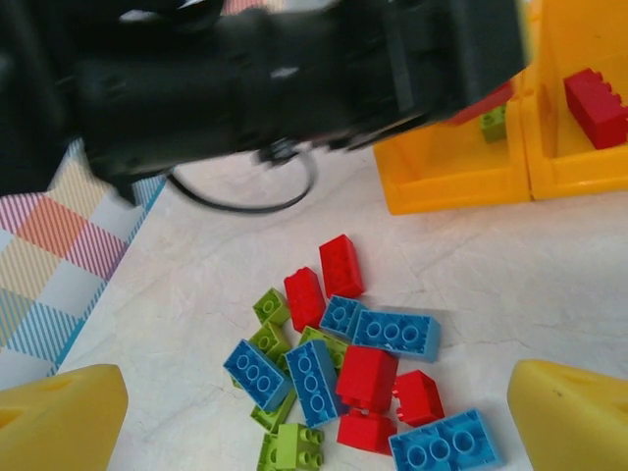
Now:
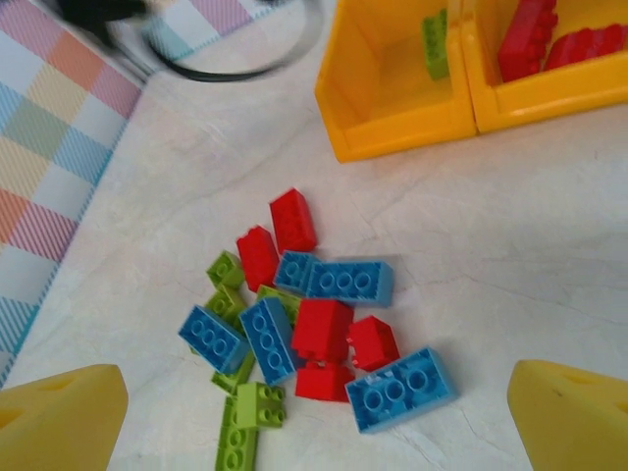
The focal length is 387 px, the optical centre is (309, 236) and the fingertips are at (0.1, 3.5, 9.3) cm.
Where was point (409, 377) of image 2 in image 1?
[455, 437]
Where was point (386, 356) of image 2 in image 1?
[432, 413]
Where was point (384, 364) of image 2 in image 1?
[429, 421]
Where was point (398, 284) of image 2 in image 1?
[445, 339]
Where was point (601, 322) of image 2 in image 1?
out of view
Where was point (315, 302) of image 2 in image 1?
[361, 350]
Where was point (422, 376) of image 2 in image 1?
[468, 437]
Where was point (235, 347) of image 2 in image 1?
[279, 386]
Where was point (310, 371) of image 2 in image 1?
[353, 419]
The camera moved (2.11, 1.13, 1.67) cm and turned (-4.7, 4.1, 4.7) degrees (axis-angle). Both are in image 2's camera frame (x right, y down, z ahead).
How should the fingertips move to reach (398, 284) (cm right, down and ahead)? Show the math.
Match in image 1: (445, 339)
Lens distortion: small
With the camera's turn undone = (445, 339) rotated by (4.7, -4.1, -4.7) degrees = (419, 294)
Disparity in x = 419 - 398 = 21 px
Pixels from centre = 419 - 309 = 110 px
Depth = (focal length × move right - pixels from centre × move ahead) / disparity = (387 × 2.11 - 110 × 1.67) / 21 = (816.57 - 183.7) / 21 = 632.87 / 21 = 30.1 cm
Right of the camera = (x - centre x) × depth / focal length = (398 - 309) × 30.1 / 387 = 6.9 cm
Down from the camera = (y - centre y) × depth / focal length = (284 - 236) × 30.1 / 387 = 3.7 cm
From the fingertips = (right, down, depth) - fingertips = (6.9, 3.7, 30.1) - (0.1, 3.5, 9.3) = (6.8, 0.2, 20.8) cm
If I closed now, would that point be between the fingertips? no
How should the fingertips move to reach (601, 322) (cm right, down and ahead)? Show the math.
Match in image 1: out of view, so can't triangulate
Depth by eye ≈ 21.4 cm
Right of the camera ≈ 16.4 cm
Down from the camera ≈ 4.8 cm
From the fingertips = (right, down, depth) - fingertips = (16.4, 4.8, 21.4) - (0.1, 3.5, 9.3) = (16.3, 1.3, 12.1) cm
If I closed now, would that point be between the fingertips? no
